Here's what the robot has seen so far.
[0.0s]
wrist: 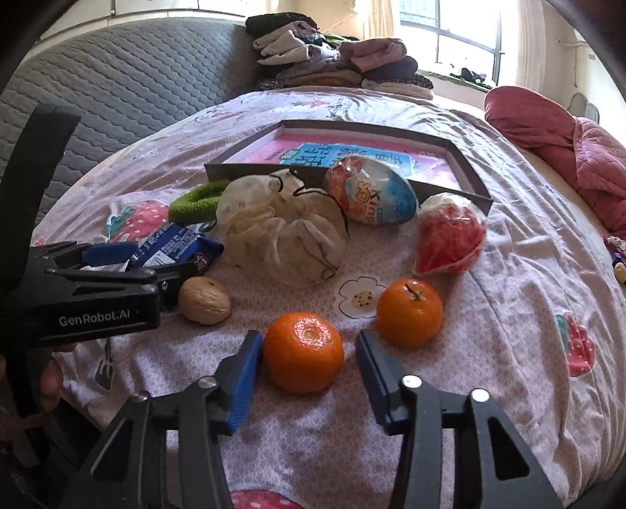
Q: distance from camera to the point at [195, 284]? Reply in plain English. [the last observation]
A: The z-distance from the camera to the point at [195, 284] is 13 cm.
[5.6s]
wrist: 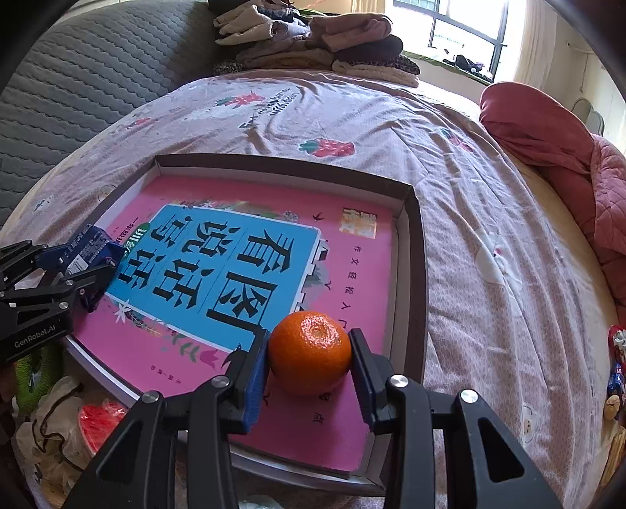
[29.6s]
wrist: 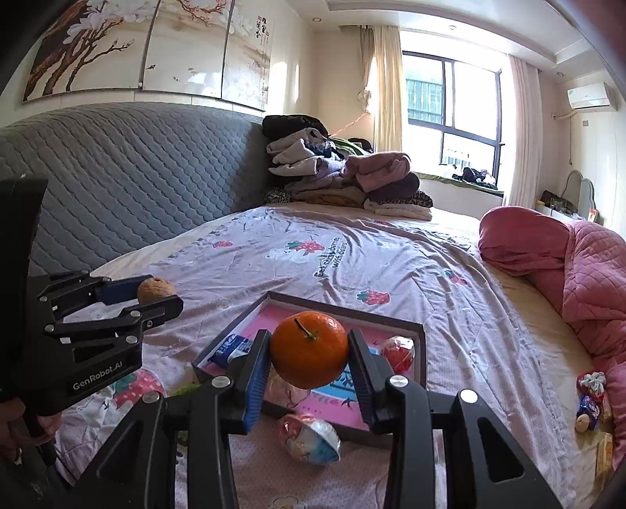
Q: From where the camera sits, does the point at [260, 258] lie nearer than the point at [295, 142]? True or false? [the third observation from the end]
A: True.
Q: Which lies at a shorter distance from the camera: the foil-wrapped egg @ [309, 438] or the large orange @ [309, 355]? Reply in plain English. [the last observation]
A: In the depth comparison of the foil-wrapped egg @ [309, 438] and the large orange @ [309, 355], the closer one is the large orange.
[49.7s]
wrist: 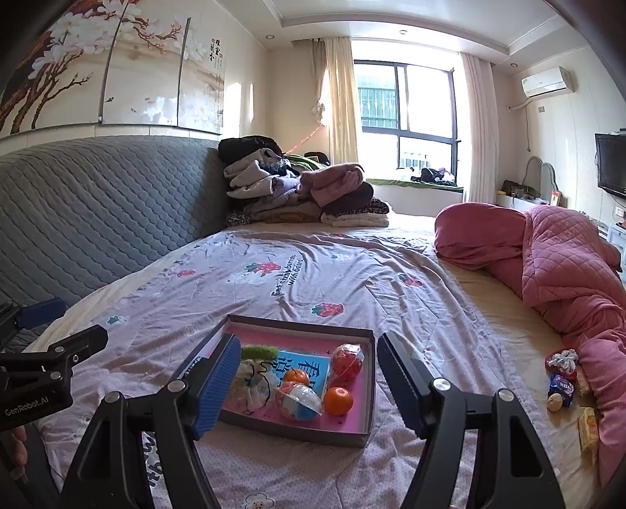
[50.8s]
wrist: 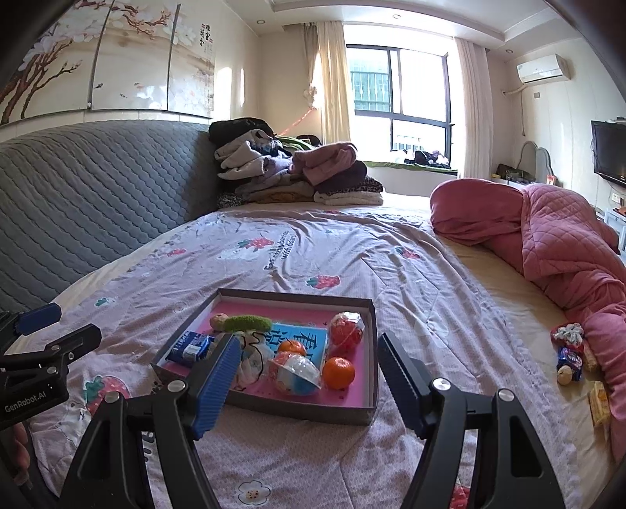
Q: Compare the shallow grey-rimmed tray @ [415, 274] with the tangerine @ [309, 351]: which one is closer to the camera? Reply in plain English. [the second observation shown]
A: Of the shallow grey-rimmed tray @ [415, 274] and the tangerine @ [309, 351], the shallower in depth is the tangerine.
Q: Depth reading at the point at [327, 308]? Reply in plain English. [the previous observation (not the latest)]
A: From the look of it, the point at [327, 308] is 56 cm from the camera.
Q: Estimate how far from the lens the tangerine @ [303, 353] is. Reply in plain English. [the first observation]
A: The tangerine @ [303, 353] sits 10 cm from the camera.
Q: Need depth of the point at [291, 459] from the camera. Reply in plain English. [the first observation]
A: Measured from the camera, the point at [291, 459] is 8 cm away.
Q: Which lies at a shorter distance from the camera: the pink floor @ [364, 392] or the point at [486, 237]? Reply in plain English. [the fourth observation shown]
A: Between the pink floor @ [364, 392] and the point at [486, 237], the one that comes first in depth is the pink floor @ [364, 392].
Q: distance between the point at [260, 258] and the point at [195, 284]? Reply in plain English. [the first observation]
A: Measured point to point, the point at [260, 258] and the point at [195, 284] are 4 cm apart.
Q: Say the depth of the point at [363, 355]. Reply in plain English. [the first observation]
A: The point at [363, 355] appears at a camera distance of 10 cm.
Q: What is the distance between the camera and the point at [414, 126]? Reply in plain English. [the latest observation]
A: From the look of it, the point at [414, 126] is 277 cm from the camera.
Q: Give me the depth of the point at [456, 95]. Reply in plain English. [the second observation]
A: The distance from the camera to the point at [456, 95] is 89 cm.
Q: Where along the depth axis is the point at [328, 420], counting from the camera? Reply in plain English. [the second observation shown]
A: The photo places the point at [328, 420] at a depth of 11 cm.
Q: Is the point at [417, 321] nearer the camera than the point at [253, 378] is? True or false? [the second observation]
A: False.
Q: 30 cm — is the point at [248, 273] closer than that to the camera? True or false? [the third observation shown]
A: False.
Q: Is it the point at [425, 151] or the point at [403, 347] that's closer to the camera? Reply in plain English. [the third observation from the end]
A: The nearer to the camera, of the point at [425, 151] and the point at [403, 347], is the point at [403, 347].
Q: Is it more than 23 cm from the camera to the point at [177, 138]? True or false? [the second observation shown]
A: True.
